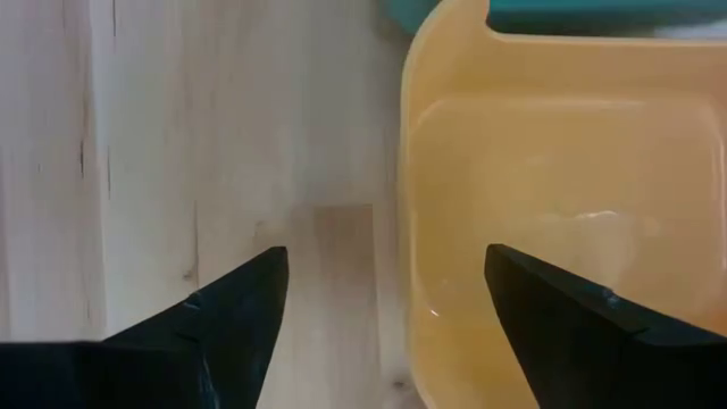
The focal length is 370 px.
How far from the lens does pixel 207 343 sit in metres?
0.060

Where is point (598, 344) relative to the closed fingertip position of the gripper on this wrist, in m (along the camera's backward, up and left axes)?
(0.044, -0.006, -0.031)

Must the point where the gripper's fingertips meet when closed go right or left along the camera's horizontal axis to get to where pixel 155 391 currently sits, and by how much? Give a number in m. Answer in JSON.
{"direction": "left", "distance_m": 0.037}

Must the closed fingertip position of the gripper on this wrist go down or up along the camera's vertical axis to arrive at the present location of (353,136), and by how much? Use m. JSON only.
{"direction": "up", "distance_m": 0.053}

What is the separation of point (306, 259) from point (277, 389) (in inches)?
2.72

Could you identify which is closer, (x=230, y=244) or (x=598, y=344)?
(x=598, y=344)

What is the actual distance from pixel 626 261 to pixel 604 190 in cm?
4.0

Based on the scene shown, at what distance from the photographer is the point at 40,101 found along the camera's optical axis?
178 mm

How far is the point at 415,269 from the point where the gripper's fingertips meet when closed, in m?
0.083

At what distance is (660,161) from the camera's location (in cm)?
19.6

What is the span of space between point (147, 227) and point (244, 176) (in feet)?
0.180

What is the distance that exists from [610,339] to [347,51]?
0.554ft

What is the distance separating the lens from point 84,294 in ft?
0.599

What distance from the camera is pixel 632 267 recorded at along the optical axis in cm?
19.7

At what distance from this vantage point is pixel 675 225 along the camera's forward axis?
19.8 centimetres

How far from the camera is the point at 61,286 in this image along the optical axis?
18.2 centimetres

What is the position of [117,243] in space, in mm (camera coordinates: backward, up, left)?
(-183, -20, 122)

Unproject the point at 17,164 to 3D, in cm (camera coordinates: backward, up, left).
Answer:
(-17.8, 2.0, 16.8)

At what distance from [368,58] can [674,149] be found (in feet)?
0.560

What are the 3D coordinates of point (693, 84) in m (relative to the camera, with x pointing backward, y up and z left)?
(-0.187, 0.061, -0.169)

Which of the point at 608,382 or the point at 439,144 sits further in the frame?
the point at 439,144

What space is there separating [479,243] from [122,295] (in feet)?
0.601

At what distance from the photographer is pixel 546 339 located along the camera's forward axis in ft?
0.260

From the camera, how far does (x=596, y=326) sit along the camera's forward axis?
0.065m
